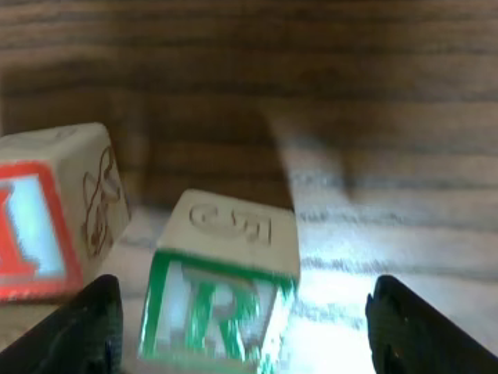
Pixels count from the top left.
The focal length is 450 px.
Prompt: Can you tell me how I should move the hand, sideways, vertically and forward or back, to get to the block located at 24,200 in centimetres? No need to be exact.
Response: Left: 4 centimeters / up: 2 centimeters / forward: 0 centimeters.

